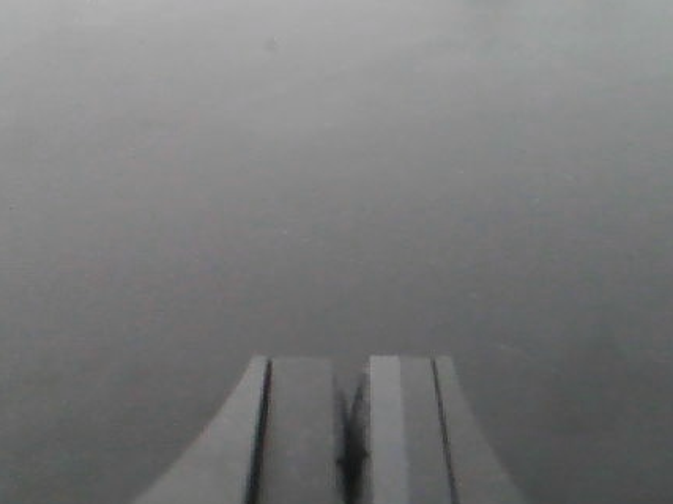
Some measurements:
depth to the spot at (372, 200) ... 0.393 m
camera-nearest of the spot at (352, 95) and the spot at (371, 227) ... the spot at (371, 227)
the spot at (257, 433) z-depth ... 0.097 m
